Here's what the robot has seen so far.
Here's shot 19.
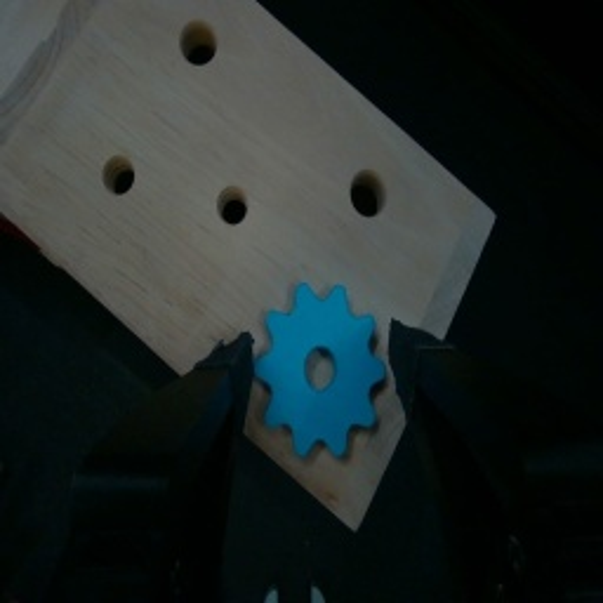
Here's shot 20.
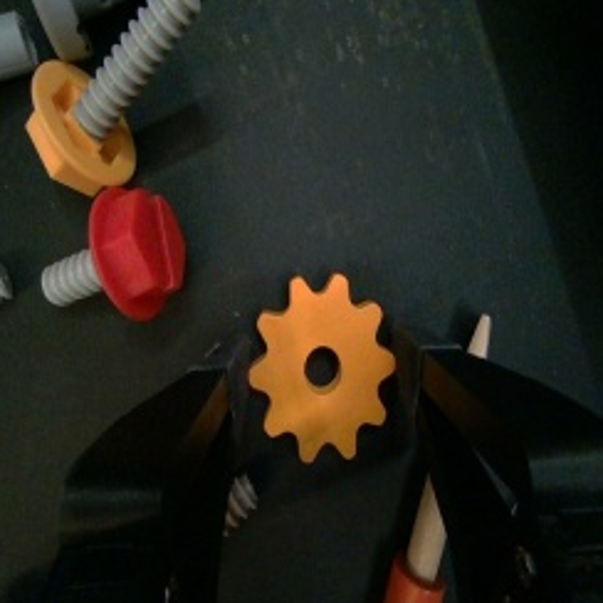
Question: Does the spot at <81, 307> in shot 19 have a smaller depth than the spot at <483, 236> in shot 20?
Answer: No.

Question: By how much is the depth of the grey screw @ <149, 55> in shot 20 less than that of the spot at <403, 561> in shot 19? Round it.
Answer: 0.15 m.

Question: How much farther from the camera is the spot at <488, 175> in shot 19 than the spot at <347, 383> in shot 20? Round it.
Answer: 0.16 m.

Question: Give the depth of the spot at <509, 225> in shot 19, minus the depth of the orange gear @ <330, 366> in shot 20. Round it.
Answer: 0.16 m.

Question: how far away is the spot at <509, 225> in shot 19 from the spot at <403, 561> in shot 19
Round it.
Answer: Roughly 0.21 m.

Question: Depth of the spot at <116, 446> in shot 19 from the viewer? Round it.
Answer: Roughly 0.08 m.

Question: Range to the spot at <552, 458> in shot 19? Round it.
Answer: Roughly 0.07 m.

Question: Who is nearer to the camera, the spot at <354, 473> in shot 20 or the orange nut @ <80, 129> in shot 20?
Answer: The orange nut @ <80, 129> in shot 20.

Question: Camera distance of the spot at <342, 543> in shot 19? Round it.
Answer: Roughly 0.25 m.

